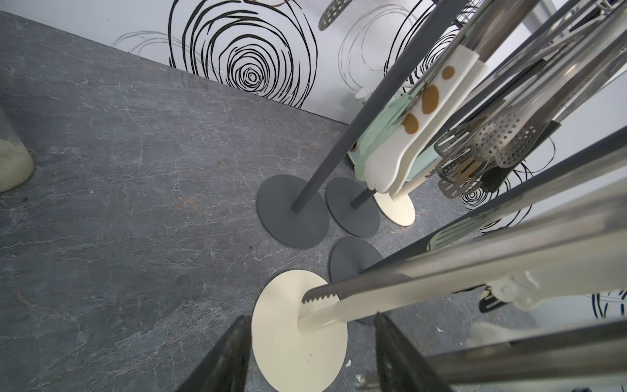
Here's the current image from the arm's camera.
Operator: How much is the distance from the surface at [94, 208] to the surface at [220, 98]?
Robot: 28.9 cm
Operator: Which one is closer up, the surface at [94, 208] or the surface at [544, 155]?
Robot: The surface at [94, 208]
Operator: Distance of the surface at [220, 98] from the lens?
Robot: 44.9 cm
